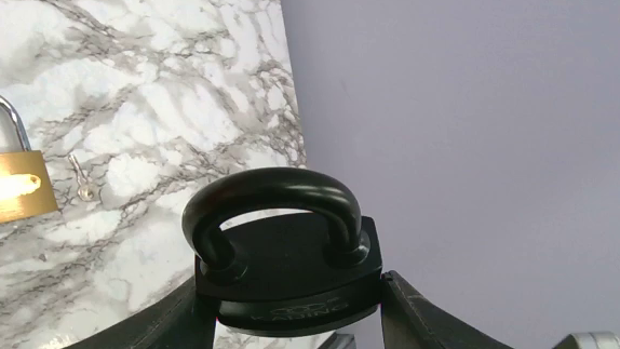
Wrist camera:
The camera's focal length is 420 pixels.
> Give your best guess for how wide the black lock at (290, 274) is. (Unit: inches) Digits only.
2.0
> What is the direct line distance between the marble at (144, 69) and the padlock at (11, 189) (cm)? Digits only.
20.5
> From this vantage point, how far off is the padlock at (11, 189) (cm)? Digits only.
31.3
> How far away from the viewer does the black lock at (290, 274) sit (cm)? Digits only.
10.9
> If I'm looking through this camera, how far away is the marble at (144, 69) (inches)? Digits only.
17.9
